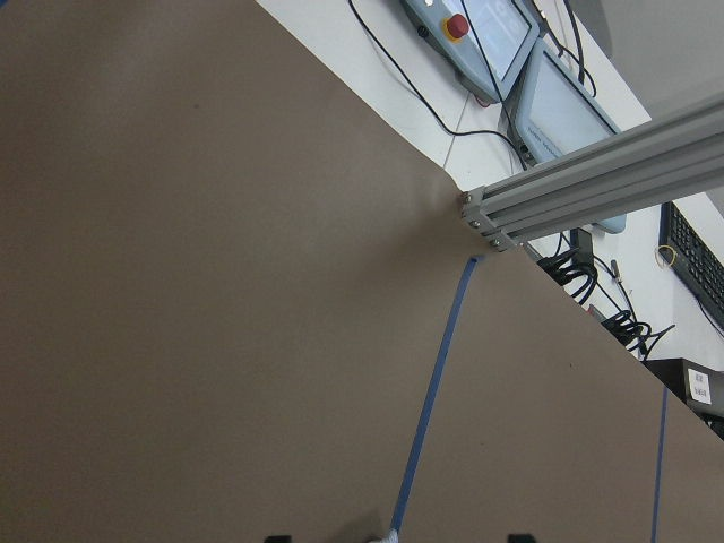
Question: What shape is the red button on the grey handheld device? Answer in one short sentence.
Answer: The red button is round.

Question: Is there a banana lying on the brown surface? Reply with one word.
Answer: No

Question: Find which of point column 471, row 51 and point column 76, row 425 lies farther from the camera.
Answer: point column 471, row 51

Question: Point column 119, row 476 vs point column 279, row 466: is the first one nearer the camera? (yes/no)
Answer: yes

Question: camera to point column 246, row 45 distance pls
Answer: 400 millimeters

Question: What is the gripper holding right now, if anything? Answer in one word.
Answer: Nothing

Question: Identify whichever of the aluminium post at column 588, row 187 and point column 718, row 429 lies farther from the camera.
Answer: point column 718, row 429

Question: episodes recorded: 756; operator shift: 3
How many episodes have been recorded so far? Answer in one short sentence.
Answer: So far, 756 episodes have been recorded.

